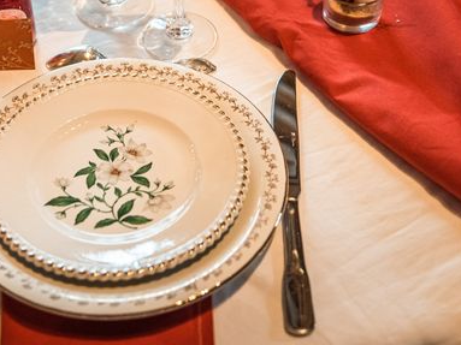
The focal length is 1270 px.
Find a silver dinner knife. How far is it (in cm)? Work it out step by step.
Location: (289, 220)
Edges: (284, 73), (299, 335)
Span in pixels = sqrt((299 - 284)^2 + (335 - 73)^2) = 262 px
Actual span: about 18.9 cm
Depth = focal length * actual span / span in pixels = 1270 * 18.9 / 262 = 91.6 cm
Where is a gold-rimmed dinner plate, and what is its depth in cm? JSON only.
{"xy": [145, 287], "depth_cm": 87.9}
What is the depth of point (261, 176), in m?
0.93
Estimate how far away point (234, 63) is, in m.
1.09
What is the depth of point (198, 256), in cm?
89.2
